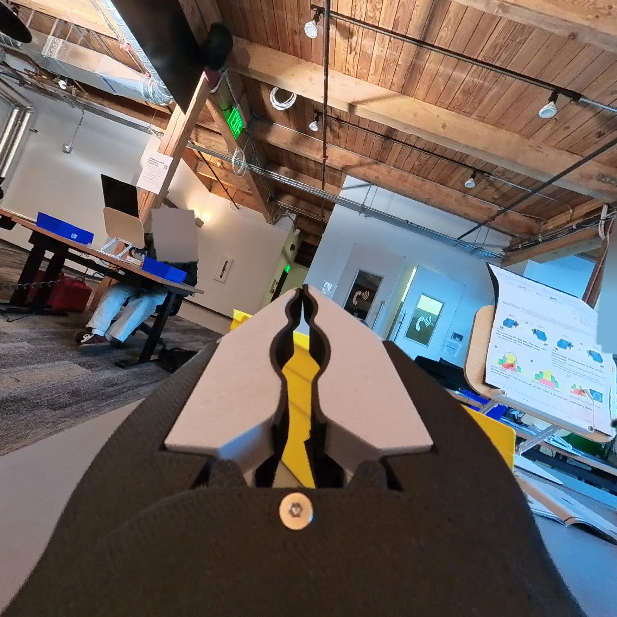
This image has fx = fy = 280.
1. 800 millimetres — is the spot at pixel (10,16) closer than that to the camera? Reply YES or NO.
NO
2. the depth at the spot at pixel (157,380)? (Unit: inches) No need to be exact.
81 inches
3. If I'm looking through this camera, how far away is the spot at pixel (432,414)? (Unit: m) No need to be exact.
0.07 metres
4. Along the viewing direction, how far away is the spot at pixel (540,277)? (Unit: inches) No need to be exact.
169 inches
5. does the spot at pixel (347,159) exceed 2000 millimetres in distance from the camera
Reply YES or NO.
YES
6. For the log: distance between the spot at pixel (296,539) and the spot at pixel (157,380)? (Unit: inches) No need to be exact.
93 inches
